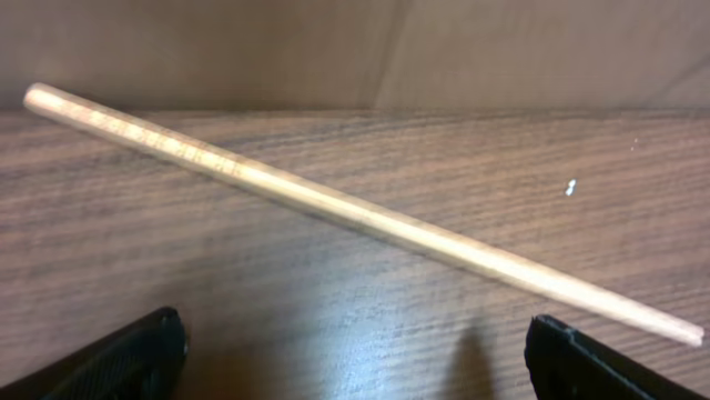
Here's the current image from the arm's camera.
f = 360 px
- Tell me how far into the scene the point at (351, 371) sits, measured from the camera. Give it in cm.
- 10.5 cm
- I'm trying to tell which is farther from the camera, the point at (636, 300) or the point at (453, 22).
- the point at (636, 300)
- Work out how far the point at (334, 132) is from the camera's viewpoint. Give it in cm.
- 13.6 cm
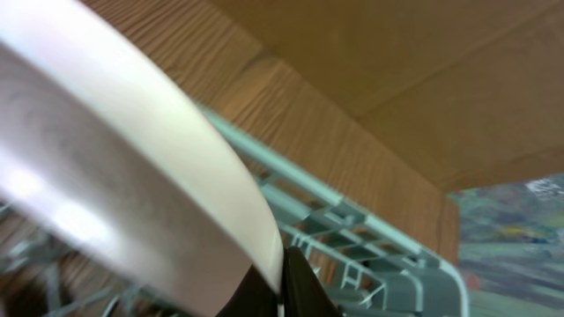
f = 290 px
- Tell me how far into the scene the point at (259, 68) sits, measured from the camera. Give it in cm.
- 36.1 cm
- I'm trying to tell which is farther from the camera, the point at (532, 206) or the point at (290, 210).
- the point at (532, 206)
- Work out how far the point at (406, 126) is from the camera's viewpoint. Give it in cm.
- 38.7 cm
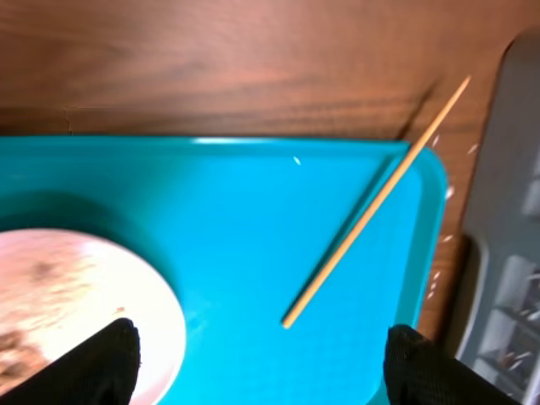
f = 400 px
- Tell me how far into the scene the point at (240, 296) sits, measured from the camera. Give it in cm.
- 32.0 cm
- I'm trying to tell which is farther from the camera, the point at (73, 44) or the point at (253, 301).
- the point at (253, 301)
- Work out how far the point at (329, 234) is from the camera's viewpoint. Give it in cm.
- 32.4 cm
